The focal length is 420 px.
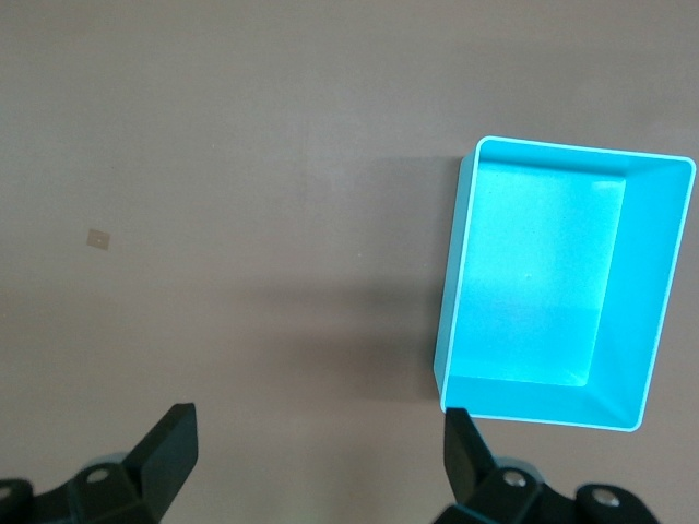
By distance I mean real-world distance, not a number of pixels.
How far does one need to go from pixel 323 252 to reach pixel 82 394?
1.298 feet

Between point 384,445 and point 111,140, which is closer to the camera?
point 111,140

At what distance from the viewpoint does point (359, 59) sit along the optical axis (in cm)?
52.3

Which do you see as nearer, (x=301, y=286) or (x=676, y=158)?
(x=676, y=158)

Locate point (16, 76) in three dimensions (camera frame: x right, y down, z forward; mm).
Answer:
(-422, -235, 528)

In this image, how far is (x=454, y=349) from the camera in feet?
1.895

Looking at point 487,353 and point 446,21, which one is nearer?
point 446,21

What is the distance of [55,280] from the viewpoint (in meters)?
0.564

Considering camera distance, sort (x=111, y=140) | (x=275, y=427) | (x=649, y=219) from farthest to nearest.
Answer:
(x=275, y=427), (x=111, y=140), (x=649, y=219)

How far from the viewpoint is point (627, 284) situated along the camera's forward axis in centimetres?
52.4

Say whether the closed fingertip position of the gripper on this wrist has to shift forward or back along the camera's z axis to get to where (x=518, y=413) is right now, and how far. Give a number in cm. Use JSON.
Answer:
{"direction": "forward", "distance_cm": 33.3}

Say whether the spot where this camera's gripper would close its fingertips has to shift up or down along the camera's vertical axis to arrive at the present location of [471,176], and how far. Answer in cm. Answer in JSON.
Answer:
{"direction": "up", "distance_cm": 15.7}

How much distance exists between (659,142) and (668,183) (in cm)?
10.3

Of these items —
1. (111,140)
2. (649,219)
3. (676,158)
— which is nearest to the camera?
(676,158)

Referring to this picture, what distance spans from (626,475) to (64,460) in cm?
80.3

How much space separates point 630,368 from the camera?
1.654 feet

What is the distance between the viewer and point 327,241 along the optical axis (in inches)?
21.88

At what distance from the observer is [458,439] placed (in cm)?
12.8

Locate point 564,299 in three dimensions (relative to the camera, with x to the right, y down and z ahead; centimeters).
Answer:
(28.5, 4.8, 56.5)

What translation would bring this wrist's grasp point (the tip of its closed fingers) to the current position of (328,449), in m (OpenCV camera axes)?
(-0.023, 0.203, 0.433)

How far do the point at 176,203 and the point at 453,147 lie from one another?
0.366 metres

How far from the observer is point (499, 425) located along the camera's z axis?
588 mm

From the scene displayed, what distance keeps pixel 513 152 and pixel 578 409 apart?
325 millimetres

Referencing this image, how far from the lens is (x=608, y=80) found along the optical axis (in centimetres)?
52.4

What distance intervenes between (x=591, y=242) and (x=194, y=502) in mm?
665

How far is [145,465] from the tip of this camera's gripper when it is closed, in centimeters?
6.8

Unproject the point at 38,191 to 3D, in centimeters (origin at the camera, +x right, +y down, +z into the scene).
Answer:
(-41.0, -9.5, 54.8)
